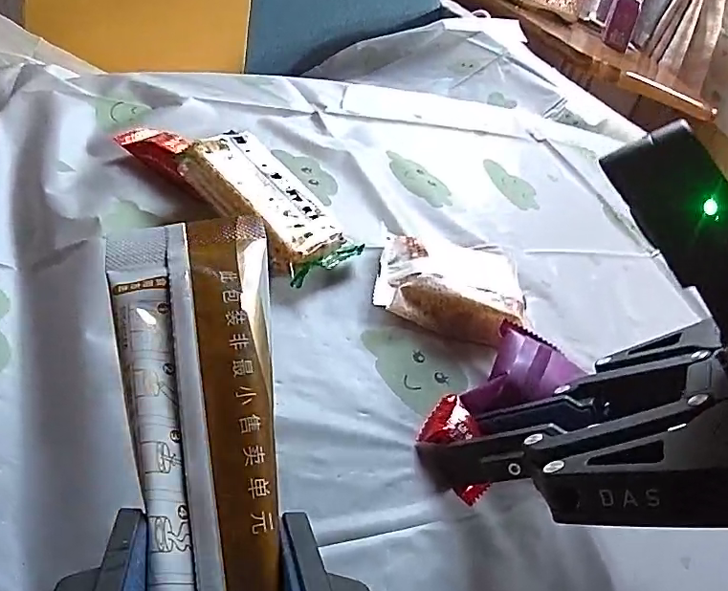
[INFO] camera range to point (277, 238): 29 cm
[INFO] camera range to point (41, 143): 31 cm
[INFO] camera range to point (543, 293): 36 cm
[INFO] camera range to point (99, 395): 20 cm
[INFO] camera range to point (76, 274): 24 cm
[INFO] camera range to point (107, 577): 8 cm
[INFO] depth of point (240, 353): 12 cm
